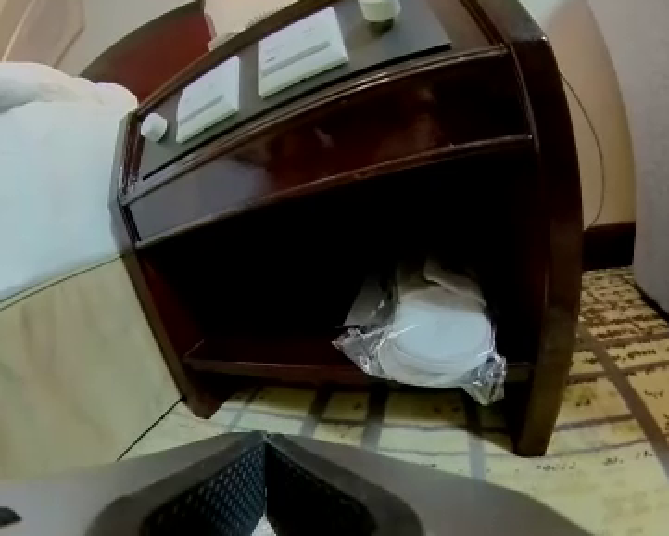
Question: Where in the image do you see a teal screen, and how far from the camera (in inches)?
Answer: no teal screen in view

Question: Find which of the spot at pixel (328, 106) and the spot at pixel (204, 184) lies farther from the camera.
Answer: the spot at pixel (204, 184)

